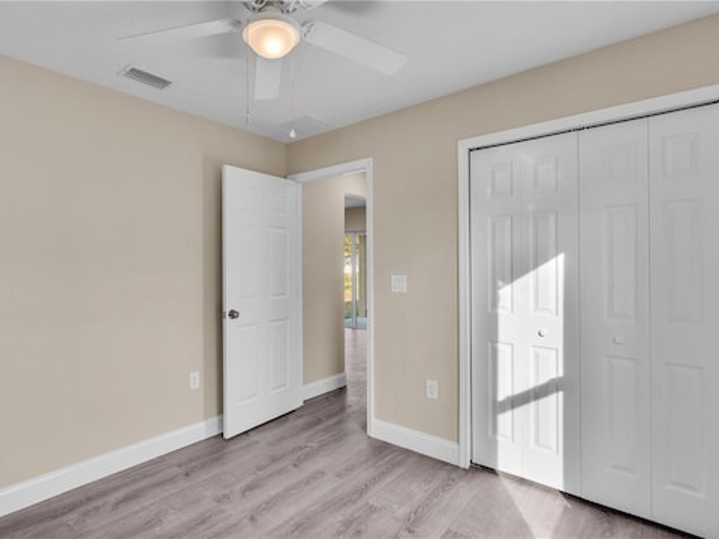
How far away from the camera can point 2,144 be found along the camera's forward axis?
6.86 ft

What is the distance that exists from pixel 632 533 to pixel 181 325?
2.84 metres

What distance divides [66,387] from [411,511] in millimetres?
2080

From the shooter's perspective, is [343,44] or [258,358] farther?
[258,358]

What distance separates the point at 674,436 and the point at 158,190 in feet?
10.7

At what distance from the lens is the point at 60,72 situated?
2316 millimetres

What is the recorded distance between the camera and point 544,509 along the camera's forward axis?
92.9 inches

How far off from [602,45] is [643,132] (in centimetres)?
50

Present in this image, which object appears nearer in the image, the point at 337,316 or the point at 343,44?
the point at 343,44

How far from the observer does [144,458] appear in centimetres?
271

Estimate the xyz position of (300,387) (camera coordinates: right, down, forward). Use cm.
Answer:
(-55, 107, 385)

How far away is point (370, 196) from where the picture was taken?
3.25 metres

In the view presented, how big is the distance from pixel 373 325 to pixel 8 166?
8.16 feet

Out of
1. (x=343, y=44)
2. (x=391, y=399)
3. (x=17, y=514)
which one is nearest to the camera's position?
(x=343, y=44)

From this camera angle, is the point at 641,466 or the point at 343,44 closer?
the point at 343,44

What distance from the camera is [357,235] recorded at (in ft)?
27.9

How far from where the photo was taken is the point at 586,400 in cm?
245

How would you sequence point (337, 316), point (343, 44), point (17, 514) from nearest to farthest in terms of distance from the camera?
1. point (343, 44)
2. point (17, 514)
3. point (337, 316)

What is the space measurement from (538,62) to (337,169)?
1556mm

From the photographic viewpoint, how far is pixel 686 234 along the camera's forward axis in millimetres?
2183

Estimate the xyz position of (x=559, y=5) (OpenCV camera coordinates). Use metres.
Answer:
(0.86, -1.15, 1.96)

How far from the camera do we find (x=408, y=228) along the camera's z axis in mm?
3079

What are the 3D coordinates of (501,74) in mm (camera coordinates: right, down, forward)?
(821, -1153, 2617)
